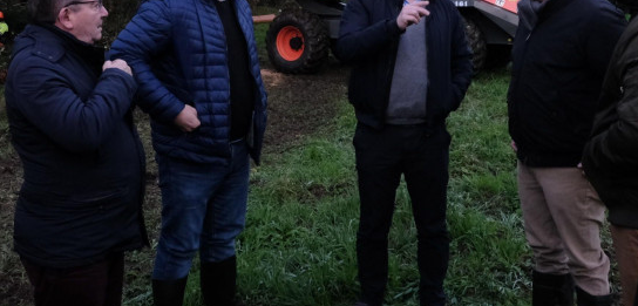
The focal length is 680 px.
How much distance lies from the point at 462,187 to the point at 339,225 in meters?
1.20

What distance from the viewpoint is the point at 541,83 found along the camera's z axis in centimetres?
275

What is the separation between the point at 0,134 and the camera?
7.10 meters

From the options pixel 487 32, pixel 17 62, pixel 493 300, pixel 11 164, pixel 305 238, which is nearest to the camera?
pixel 17 62

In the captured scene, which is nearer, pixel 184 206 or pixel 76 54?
pixel 76 54

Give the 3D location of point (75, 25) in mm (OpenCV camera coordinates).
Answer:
(-812, -426, 2225)

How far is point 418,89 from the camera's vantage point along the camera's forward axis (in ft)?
10.2

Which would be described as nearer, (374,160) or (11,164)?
(374,160)

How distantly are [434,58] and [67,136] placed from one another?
1.72m

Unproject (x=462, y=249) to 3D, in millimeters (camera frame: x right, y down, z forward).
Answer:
(843, 563, 4074)

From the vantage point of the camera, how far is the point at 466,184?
512 centimetres

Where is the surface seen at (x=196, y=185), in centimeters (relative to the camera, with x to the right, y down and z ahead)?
(-52, 14, 287)

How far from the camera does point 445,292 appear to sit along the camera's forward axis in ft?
11.4

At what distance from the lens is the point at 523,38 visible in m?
3.00

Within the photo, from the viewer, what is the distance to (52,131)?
207 cm

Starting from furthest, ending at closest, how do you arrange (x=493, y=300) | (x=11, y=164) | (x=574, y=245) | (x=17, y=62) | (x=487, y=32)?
(x=487, y=32) → (x=11, y=164) → (x=493, y=300) → (x=574, y=245) → (x=17, y=62)

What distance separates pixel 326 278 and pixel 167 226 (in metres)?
1.04

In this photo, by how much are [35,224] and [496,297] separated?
2315mm

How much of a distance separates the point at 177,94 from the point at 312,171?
285cm

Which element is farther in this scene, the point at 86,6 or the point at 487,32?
the point at 487,32

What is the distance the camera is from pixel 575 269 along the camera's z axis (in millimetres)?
2806

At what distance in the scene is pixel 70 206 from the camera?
2228mm

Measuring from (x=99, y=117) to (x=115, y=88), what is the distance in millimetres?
136
